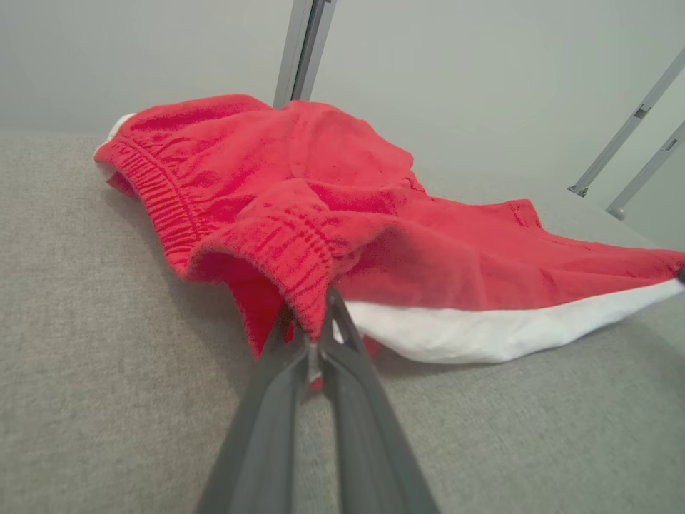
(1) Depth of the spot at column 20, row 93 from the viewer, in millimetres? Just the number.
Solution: 427
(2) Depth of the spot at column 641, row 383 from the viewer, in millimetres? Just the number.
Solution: 222
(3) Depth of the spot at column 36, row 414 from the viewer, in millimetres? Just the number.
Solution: 96
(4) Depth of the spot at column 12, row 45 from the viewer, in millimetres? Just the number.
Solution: 393
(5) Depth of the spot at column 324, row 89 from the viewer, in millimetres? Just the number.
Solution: 621
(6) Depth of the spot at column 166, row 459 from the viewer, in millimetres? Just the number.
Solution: 101
